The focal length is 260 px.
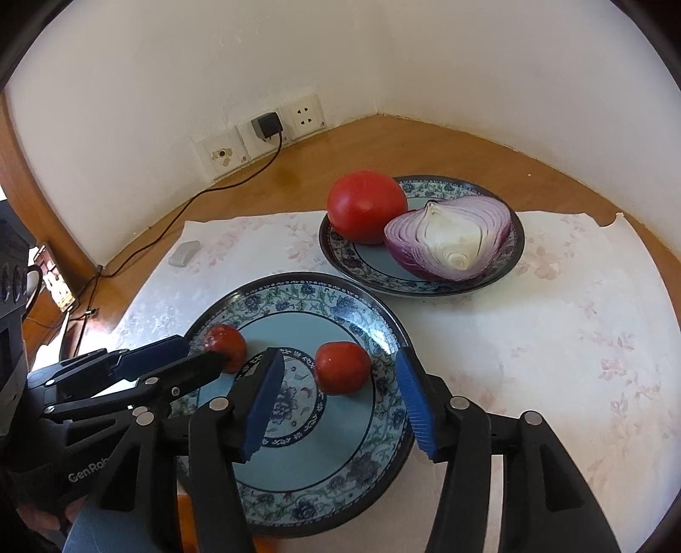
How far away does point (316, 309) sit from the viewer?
18.1 cm

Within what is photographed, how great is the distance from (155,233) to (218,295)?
1.002 feet

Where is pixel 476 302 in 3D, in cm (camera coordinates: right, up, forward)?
(9.2, -1.1, 16.2)

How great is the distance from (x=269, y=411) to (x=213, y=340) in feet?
0.272

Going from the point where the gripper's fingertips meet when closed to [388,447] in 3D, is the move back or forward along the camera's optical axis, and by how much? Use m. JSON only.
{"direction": "back", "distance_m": 0.020}

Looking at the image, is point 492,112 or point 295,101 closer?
point 492,112

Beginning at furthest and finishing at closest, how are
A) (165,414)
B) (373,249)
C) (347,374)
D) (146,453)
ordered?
(373,249), (347,374), (165,414), (146,453)

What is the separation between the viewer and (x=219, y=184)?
0.442 meters

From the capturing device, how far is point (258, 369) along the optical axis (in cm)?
9.9

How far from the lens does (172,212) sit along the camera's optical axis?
432 millimetres

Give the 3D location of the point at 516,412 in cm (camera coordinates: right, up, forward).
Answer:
(9.8, -7.1, 11.0)

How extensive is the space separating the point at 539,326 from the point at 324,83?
1.880 feet

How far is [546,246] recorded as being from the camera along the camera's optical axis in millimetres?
175

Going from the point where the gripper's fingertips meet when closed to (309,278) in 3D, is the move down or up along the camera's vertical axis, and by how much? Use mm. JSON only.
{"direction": "up", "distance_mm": 42}

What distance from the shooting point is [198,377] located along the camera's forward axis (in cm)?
12.1

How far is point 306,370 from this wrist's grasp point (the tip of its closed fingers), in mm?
38

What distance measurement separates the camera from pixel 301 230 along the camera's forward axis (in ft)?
0.877

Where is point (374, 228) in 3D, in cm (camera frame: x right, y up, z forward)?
(2.5, 4.3, 19.2)

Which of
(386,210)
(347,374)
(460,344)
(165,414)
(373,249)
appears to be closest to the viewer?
(165,414)

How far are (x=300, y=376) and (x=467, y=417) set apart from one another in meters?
0.109

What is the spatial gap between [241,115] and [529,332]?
0.549 m

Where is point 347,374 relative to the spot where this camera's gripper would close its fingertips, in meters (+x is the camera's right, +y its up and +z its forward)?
(0.002, -0.008, -0.003)

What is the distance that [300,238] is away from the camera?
0.256 m

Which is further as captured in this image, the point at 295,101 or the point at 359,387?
the point at 295,101

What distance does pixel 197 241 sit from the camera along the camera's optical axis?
0.968ft

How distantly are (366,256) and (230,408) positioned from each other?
0.521 ft

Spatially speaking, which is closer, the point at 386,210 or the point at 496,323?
the point at 496,323
